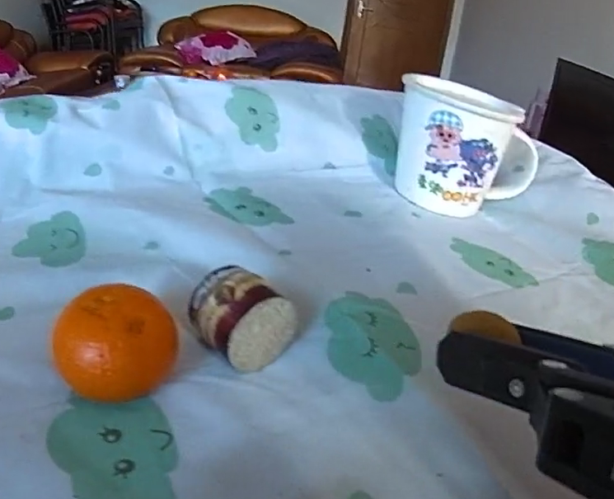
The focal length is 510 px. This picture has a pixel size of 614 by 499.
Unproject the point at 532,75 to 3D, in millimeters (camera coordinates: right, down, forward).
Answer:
(1514, -1257, 3044)

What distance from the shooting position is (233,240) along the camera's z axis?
27.9cm

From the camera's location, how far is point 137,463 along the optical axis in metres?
0.147

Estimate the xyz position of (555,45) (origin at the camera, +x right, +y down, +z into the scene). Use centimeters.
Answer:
(158.4, -140.0, 277.9)

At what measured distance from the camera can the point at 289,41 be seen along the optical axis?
141.93 inches

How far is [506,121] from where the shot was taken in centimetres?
35.9

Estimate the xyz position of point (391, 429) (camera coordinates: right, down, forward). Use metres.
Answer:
(0.033, 0.066, 0.178)

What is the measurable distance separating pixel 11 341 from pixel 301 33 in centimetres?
395.4

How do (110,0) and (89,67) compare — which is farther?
(110,0)

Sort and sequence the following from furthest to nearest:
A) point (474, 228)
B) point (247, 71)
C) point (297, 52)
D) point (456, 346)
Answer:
point (297, 52) > point (247, 71) > point (474, 228) > point (456, 346)

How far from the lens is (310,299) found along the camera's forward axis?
0.238m

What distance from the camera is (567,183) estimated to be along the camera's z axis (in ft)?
1.340

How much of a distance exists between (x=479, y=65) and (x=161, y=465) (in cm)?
422.7

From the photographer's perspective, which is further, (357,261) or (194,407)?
(357,261)

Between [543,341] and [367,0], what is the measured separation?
4.446 metres

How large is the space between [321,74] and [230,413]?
3461 millimetres

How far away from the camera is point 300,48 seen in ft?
11.696

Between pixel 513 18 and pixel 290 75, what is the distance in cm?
170.7

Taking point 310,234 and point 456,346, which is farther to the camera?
point 310,234

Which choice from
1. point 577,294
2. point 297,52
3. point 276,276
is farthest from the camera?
point 297,52

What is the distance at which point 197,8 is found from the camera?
12.849ft

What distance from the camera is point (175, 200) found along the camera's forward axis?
32.2 centimetres

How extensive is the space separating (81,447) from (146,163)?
0.252 metres
